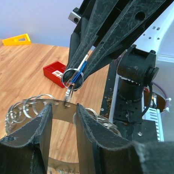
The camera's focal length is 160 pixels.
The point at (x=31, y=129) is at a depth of 8.4 centimeters.
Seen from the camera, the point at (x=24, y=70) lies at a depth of 57.4 centimeters.
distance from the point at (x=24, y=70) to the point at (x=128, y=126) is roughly 39.8 centimeters
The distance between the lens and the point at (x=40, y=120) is 9.8 centimeters.
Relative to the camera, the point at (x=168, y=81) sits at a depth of 57.7 centimeters.
